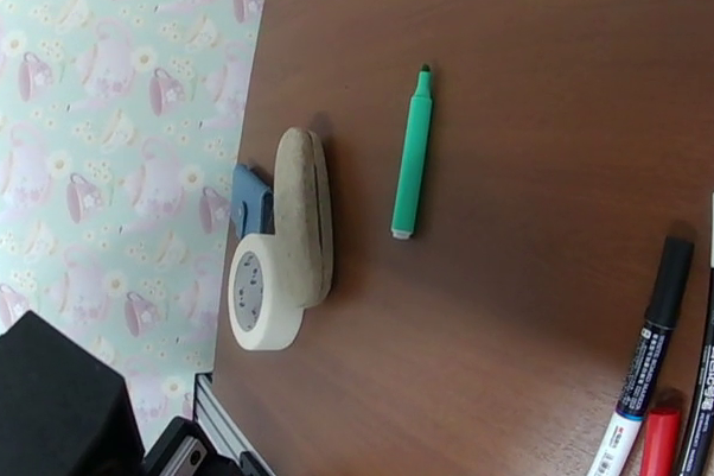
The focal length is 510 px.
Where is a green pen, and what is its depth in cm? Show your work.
Pixel: (412, 156)
Endpoints: (401, 239), (428, 66)
Apparent size = √((428 - 401)² + (239 - 66)²) = 175 px
Physical size ≈ 12.2 cm
Distance = focal length · physical size / apparent size = 510 · 12.2 / 175 = 35.6 cm
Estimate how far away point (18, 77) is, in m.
0.544
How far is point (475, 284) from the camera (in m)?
0.293
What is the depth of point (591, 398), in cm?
21.5
